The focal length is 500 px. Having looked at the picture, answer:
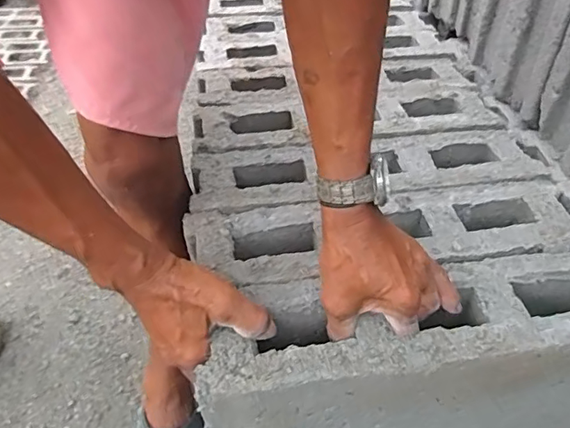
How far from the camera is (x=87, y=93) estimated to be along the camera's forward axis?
0.424 meters

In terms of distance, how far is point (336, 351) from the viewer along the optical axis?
0.405 meters

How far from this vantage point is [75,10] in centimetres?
40.8

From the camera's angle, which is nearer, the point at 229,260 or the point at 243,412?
the point at 243,412

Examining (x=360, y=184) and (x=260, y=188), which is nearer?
(x=360, y=184)

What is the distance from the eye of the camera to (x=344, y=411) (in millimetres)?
432

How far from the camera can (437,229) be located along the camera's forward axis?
501 millimetres

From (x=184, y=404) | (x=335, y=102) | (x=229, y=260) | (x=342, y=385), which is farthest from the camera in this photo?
(x=184, y=404)

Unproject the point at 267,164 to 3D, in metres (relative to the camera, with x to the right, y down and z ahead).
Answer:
(-0.019, -0.058, 0.573)

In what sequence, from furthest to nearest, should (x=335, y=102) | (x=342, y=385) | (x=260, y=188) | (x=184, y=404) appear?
(x=184, y=404) > (x=260, y=188) > (x=342, y=385) > (x=335, y=102)

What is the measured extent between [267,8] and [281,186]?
502 mm

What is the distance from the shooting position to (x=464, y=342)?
16.13 inches

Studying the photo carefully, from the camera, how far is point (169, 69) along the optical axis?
46.1 centimetres

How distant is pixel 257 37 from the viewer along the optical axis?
82.3 cm

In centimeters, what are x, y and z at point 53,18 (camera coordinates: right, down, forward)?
(-20.4, -17.3, 43.4)

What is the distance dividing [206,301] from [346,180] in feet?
0.464

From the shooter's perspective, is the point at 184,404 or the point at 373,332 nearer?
the point at 373,332

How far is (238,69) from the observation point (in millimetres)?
729

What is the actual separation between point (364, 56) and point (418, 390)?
275 mm

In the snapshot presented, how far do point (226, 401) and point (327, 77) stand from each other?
25.1cm

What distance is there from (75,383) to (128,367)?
0.083m

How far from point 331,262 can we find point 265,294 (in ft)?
0.270

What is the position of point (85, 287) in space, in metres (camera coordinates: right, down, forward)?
(-0.378, 0.135, 0.961)
